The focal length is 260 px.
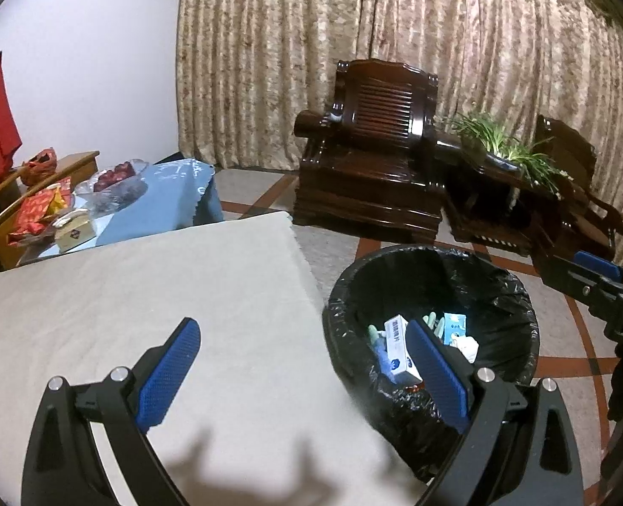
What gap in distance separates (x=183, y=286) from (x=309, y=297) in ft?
0.688

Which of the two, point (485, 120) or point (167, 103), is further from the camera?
point (167, 103)

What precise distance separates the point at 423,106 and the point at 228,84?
158.3 centimetres

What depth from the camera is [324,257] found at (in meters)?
1.269

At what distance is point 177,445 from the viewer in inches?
7.87

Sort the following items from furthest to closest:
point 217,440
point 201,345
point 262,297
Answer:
point 262,297 > point 201,345 > point 217,440

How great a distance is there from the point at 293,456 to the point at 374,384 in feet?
0.381

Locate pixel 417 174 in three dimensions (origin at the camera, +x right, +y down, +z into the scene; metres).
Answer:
(0.583, -0.426, 1.303)

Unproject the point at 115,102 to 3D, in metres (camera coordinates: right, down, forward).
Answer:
(-1.497, -1.163, 1.332)

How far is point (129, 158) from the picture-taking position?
1684mm

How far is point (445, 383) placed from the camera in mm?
73

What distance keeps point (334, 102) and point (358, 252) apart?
1.043m

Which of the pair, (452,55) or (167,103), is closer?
(452,55)

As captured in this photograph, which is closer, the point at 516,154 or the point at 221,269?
the point at 221,269

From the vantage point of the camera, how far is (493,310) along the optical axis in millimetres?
368

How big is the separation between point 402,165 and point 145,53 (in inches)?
88.94

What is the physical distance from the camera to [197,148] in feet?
7.328

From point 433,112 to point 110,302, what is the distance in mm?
1860

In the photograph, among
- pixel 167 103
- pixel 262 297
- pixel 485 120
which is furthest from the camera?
pixel 167 103

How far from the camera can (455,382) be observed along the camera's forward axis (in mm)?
68

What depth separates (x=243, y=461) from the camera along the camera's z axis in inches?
7.90

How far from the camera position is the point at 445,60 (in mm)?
1314

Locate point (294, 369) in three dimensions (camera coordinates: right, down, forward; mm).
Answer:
(-20, 142, 298)
